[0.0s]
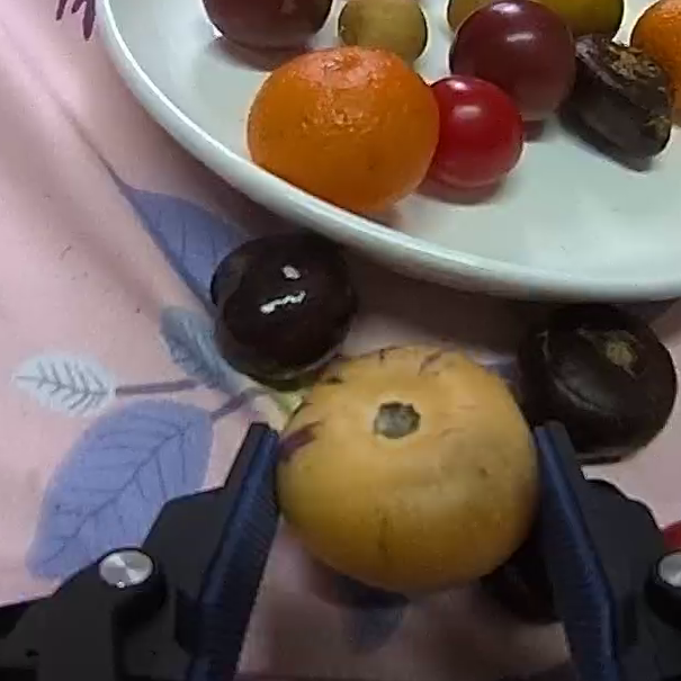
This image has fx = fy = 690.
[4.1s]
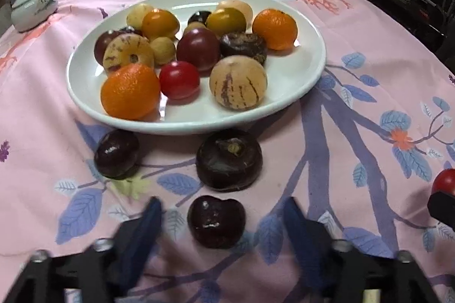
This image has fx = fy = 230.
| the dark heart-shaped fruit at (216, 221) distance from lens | 0.115m. |
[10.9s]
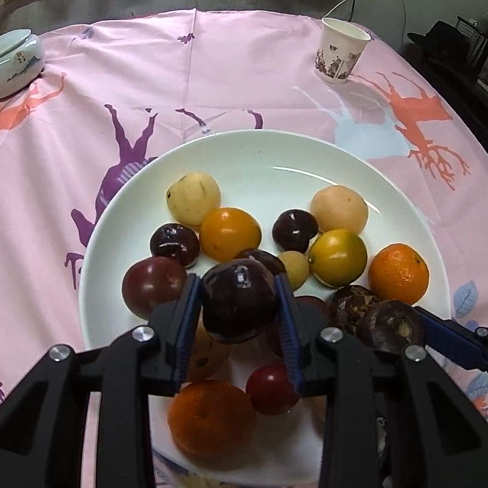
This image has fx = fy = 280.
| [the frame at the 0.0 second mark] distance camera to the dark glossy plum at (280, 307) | 0.141m. |
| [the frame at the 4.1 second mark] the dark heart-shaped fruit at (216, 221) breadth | 0.031m. |
